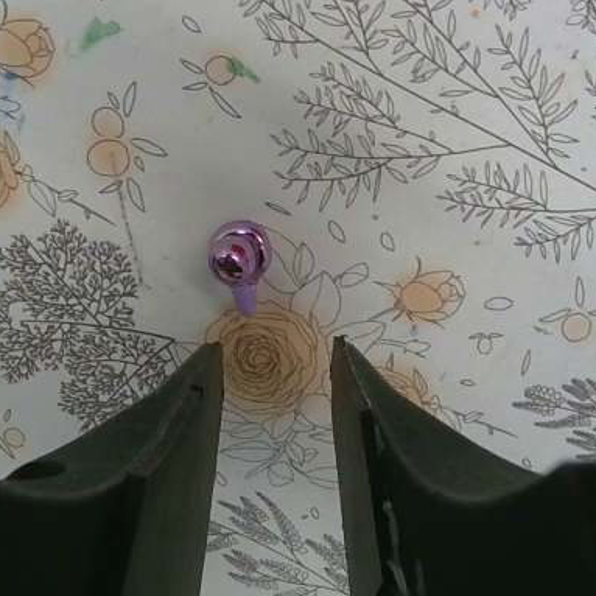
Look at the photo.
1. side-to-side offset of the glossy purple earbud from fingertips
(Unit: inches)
left: 0.4
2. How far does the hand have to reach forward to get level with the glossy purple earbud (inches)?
1.5
